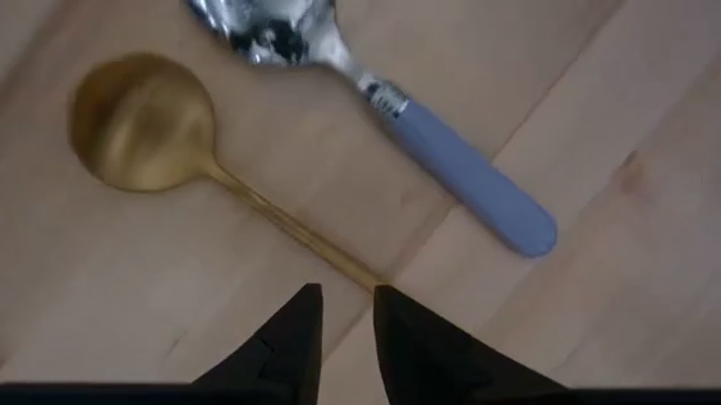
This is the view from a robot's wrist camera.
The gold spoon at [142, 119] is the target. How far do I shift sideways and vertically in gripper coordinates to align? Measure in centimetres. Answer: Move 5.9cm left and 4.6cm up.
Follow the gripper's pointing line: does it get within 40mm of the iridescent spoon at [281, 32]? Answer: No
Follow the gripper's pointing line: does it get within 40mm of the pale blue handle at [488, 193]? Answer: No
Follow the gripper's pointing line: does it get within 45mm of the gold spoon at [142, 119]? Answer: No
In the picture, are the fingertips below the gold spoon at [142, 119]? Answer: Yes.
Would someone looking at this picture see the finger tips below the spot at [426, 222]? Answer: Yes.
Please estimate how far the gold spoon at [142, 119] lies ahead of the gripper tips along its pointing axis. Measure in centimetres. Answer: The gold spoon at [142, 119] is 2.3cm ahead.
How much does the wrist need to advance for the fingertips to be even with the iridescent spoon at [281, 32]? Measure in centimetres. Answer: Roughly 4.0cm ahead of the tips.
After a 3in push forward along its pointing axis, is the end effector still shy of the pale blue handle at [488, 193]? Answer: No
